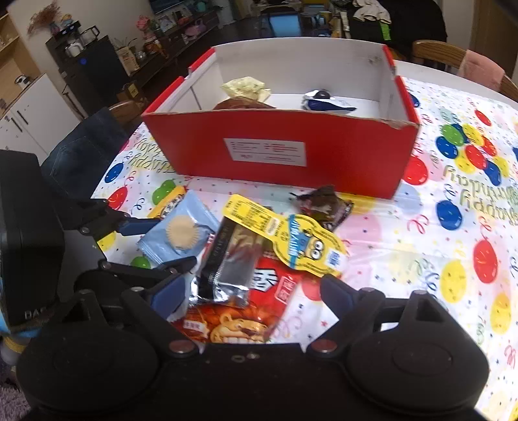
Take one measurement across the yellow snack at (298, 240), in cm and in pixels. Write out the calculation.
True size ≈ 12.0 cm
Opposite edges: (234, 194), (341, 272)
Size in pixels = √((341 − 234)² + (272 − 194)²) = 132 px
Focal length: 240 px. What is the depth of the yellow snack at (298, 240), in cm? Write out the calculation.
Depth = focal length × true size / size in pixels = 240 × 12.0 / 132 = 21.8 cm
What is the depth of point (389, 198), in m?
0.23
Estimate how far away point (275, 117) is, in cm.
18.8
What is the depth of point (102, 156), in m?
0.51
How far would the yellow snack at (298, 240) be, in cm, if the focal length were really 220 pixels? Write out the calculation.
Depth = focal length × true size / size in pixels = 220 × 12.0 / 132 = 20.0 cm
